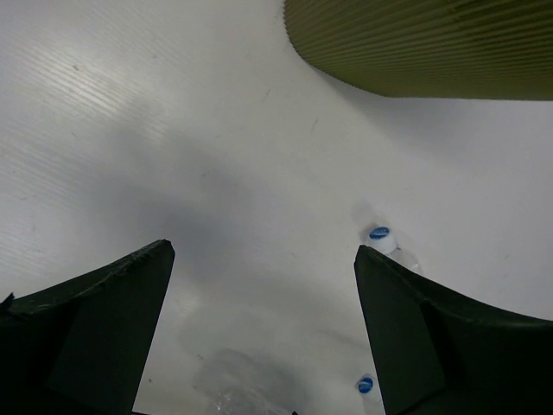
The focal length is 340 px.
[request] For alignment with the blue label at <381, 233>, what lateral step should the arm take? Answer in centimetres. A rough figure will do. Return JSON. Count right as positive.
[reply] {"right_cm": 13}
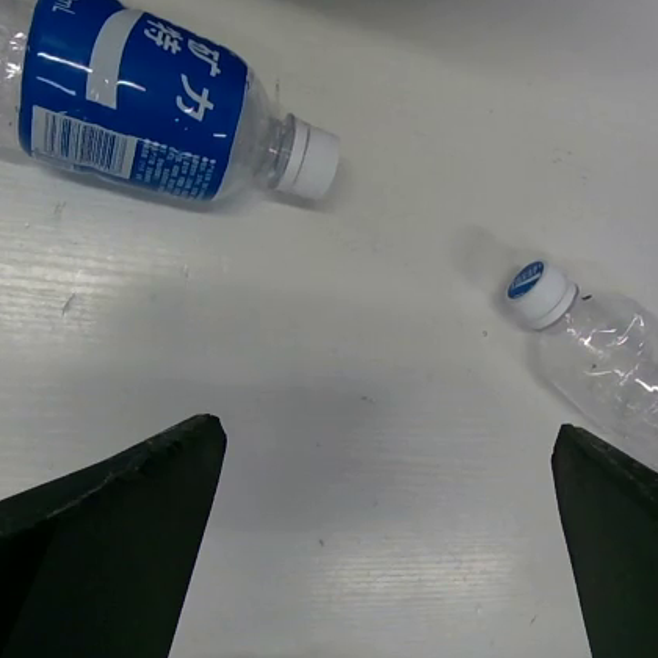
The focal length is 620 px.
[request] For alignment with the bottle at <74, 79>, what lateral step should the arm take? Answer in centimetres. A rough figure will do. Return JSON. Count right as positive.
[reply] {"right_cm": -11}
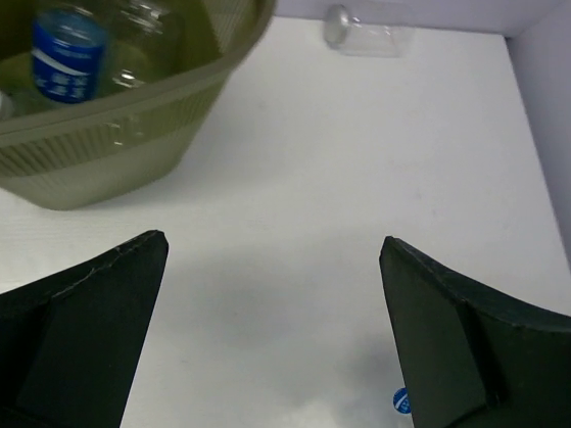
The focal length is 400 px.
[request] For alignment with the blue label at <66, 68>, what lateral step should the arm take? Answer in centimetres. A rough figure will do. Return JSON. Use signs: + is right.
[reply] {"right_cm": -21}
